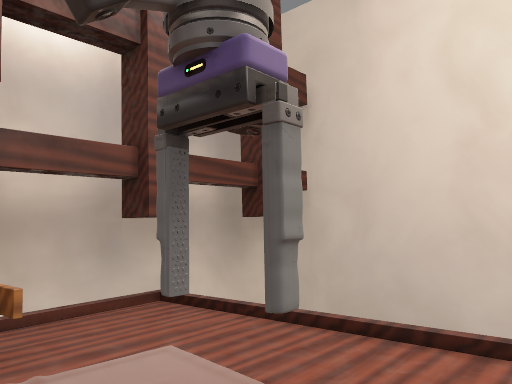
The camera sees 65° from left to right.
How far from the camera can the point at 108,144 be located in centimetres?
124.0

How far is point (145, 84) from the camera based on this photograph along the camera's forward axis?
4.274ft

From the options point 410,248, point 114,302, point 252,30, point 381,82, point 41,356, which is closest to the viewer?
point 252,30

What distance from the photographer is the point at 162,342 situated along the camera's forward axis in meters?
0.833

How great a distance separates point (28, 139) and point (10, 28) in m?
0.543

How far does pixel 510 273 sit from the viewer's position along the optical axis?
1513mm

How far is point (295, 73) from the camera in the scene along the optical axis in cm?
201.1

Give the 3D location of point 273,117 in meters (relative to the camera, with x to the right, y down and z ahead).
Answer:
(0.009, -0.039, 0.209)

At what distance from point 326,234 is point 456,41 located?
3.383 feet

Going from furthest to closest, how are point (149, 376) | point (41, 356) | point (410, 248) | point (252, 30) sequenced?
point (410, 248)
point (41, 356)
point (149, 376)
point (252, 30)

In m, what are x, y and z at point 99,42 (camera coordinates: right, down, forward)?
(-0.508, -0.486, 1.310)

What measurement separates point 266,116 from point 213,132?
0.074m

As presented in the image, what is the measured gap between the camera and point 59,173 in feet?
3.827

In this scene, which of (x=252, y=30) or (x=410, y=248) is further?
(x=410, y=248)

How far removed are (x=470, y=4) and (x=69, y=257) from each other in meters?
1.845

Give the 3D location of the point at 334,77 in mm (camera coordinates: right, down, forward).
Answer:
(398, -581, 2044)

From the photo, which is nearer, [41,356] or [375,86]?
[41,356]

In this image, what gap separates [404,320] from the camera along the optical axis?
176.5 cm

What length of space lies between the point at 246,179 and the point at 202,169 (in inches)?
9.73

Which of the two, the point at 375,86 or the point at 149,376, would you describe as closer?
the point at 149,376

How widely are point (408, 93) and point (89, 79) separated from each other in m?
1.340

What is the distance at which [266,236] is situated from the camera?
0.694 ft

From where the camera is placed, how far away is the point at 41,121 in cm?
140.3
